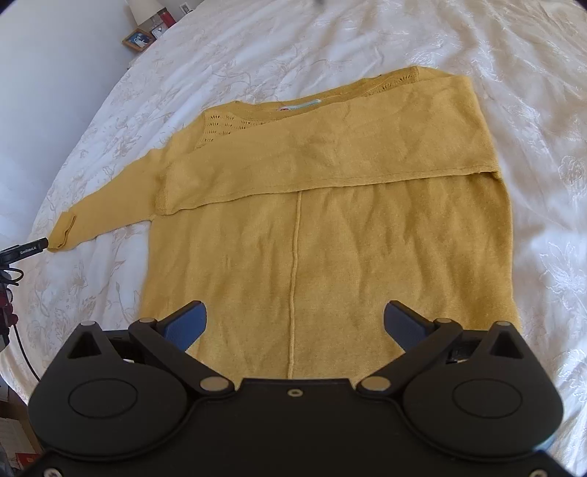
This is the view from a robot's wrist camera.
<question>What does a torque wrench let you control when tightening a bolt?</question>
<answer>It lets you control how much turning force is applied to the bolt.</answer>
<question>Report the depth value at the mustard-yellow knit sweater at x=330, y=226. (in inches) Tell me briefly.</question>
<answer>10 inches.</answer>
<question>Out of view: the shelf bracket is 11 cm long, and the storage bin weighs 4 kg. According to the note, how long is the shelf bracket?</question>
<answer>11 cm</answer>
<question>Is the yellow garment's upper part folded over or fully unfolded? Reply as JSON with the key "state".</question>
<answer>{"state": "folded over"}</answer>
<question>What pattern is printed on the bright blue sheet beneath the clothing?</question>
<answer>The sheet isn't bright blue; it is white or very pale, with a faint pattern.</answer>
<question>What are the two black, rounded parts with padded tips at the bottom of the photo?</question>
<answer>The gripper's fingers</answer>
